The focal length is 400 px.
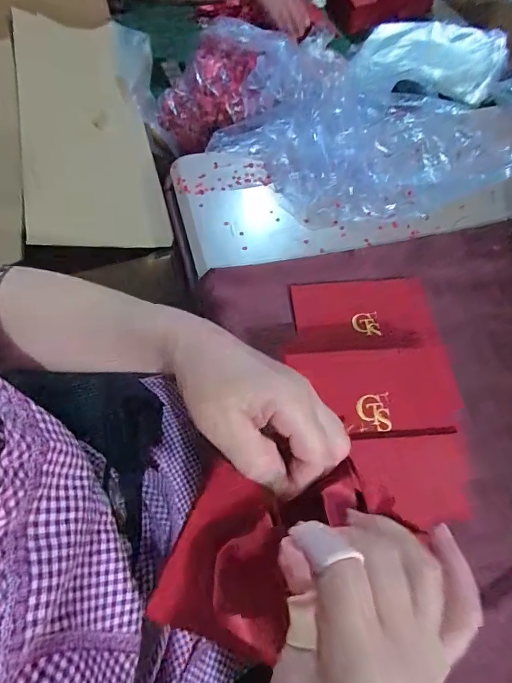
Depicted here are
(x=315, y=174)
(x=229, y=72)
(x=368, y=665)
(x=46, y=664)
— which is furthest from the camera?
(x=229, y=72)

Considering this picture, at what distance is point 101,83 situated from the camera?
0.811 meters

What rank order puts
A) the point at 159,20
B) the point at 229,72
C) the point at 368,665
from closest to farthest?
the point at 368,665 < the point at 229,72 < the point at 159,20

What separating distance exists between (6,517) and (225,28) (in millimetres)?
784

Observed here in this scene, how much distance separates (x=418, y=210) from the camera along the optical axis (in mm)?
460

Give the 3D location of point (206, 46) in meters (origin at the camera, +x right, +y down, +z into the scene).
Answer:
(-0.087, -0.516, 0.684)

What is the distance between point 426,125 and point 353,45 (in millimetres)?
650

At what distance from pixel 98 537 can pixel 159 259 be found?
0.384 meters

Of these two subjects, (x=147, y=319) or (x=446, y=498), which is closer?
(x=147, y=319)

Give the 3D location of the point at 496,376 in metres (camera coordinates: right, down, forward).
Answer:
(0.234, 0.033, 0.383)

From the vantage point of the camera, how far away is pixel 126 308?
279 millimetres

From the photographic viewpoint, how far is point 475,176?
487 mm

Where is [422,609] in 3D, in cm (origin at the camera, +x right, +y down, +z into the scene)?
(7.2, 11.6, 17.4)

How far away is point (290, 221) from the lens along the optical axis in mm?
450

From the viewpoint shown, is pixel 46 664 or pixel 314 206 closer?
pixel 46 664

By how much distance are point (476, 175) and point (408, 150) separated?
0.293 feet

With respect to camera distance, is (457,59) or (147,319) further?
(457,59)

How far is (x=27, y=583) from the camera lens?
19.2 centimetres

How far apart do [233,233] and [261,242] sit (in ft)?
0.111

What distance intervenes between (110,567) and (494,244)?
0.486 meters

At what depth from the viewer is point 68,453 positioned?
0.242 meters

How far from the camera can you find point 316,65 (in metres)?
0.670

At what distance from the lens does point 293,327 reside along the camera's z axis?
400 mm
